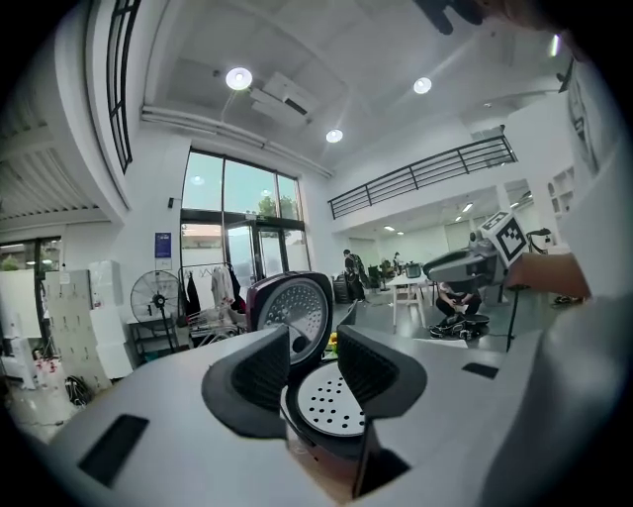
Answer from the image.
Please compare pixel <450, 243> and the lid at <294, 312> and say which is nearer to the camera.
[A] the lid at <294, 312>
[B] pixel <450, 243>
A
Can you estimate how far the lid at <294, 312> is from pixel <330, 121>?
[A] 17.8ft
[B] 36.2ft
A
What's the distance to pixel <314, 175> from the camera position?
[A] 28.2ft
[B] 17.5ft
B
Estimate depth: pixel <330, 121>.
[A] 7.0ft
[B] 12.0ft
B
